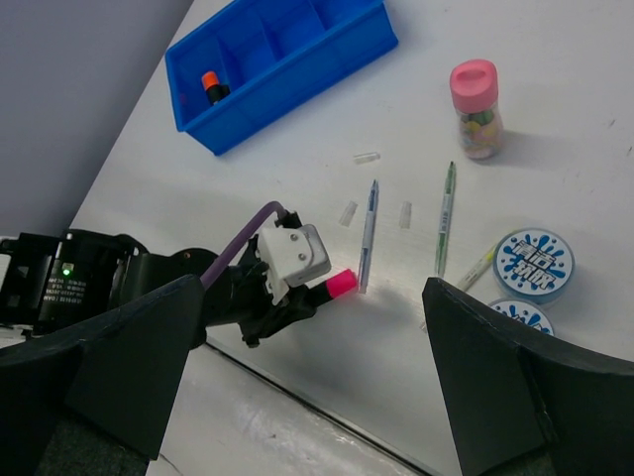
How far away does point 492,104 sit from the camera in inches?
14.53

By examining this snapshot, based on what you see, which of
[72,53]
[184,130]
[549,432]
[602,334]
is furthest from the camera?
[72,53]

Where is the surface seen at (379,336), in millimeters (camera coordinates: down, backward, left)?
(113, -435, -61)

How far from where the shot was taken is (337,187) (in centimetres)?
52.4

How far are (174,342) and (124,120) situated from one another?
855 mm

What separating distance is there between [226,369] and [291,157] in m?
0.307

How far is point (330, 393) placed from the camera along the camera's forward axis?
438 mm

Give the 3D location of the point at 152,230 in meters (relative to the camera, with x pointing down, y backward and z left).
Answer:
(-0.008, -0.649, 0.291)

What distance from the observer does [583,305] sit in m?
0.364

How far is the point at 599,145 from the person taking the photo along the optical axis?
15.93 inches

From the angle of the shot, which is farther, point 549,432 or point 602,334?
point 602,334

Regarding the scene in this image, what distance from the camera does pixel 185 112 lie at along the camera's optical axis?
1.971ft

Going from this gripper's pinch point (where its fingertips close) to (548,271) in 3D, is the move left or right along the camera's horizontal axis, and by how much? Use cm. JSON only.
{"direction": "right", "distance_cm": 19.3}

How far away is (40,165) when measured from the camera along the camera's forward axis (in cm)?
72.4

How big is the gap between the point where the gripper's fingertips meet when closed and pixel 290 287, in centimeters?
18.8

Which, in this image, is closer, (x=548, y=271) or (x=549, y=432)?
(x=549, y=432)

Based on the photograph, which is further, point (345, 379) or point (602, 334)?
point (345, 379)

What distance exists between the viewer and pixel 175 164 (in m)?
0.678

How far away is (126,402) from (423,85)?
0.521m

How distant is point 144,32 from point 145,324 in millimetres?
912

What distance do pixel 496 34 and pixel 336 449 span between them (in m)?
0.539

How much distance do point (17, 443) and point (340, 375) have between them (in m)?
0.400

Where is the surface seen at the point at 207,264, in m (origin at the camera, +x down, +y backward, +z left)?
(0.021, -0.285, 0.087)

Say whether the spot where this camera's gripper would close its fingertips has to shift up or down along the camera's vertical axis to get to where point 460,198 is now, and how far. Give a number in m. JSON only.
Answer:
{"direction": "up", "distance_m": 0.061}

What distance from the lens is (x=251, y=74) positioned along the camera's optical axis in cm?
66.3

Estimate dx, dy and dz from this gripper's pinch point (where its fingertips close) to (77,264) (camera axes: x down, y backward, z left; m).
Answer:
(0.003, -0.142, 0.181)

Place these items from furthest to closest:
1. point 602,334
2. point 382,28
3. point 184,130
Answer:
point 184,130, point 382,28, point 602,334
